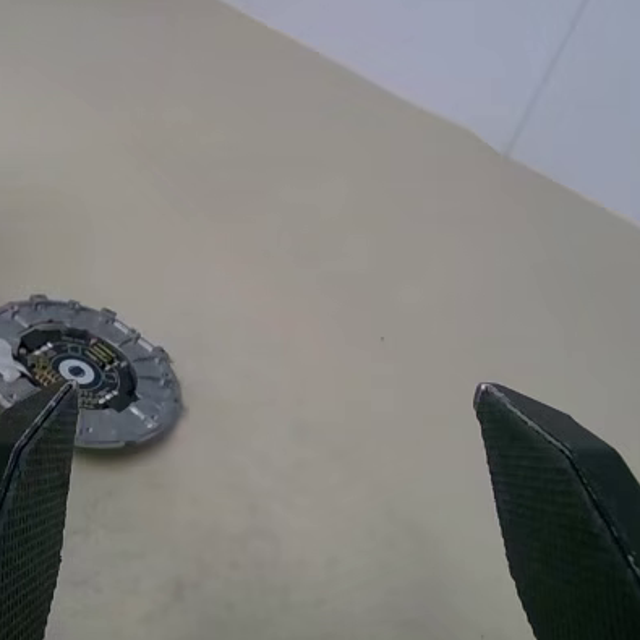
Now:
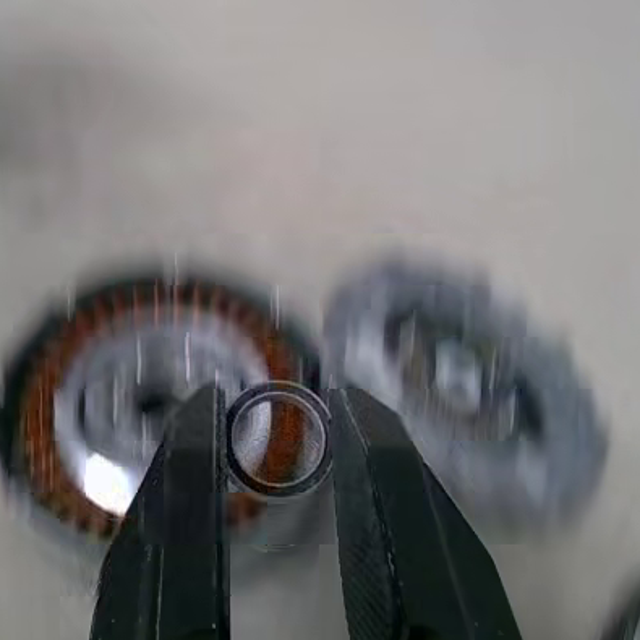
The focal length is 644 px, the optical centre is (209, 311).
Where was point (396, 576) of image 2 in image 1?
on the gripper
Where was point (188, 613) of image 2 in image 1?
on the gripper
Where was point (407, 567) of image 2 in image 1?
on the gripper
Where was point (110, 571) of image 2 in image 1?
on the gripper
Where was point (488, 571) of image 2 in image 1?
on the gripper
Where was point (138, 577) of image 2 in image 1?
on the gripper
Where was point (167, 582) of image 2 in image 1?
on the gripper
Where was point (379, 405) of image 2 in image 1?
on the gripper
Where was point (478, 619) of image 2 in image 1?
on the gripper
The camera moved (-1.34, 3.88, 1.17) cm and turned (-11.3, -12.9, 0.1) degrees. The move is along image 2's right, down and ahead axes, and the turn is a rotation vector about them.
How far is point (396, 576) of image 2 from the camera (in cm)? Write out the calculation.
Same point in image 1: it moves with the camera, so can't triangulate
Depth by eye ≈ 6.6 cm
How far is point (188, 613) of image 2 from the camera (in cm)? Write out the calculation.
Same point in image 1: it moves with the camera, so can't triangulate
Depth by eye ≈ 6.2 cm
